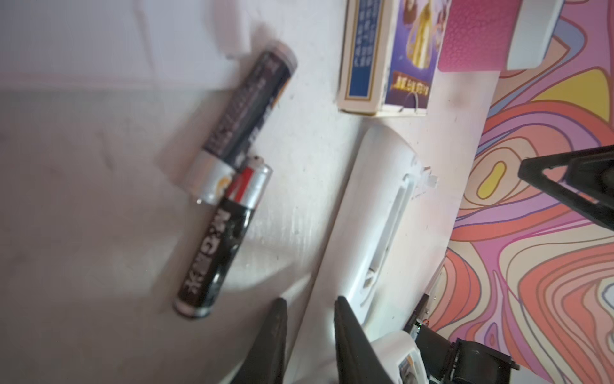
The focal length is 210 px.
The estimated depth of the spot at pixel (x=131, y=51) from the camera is 1.6 in.
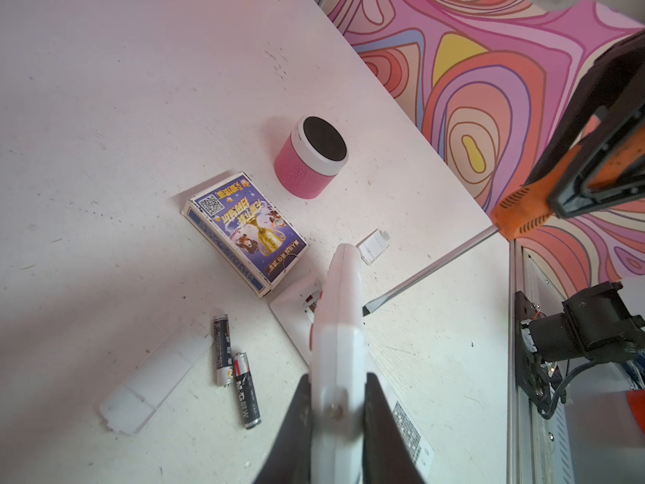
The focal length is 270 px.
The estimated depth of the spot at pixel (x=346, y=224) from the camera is 12.7 in.
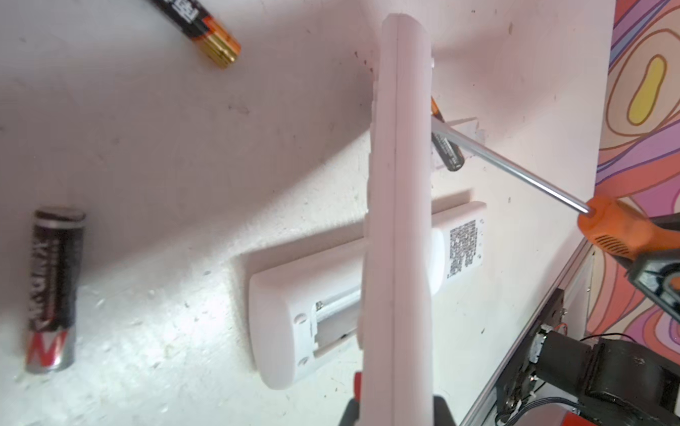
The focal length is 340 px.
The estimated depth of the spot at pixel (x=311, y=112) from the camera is 5.9 in.
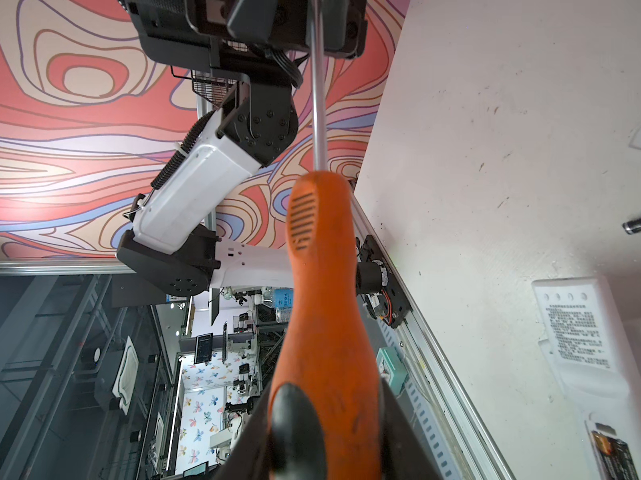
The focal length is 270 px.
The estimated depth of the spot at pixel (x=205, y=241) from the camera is 15.5 in.
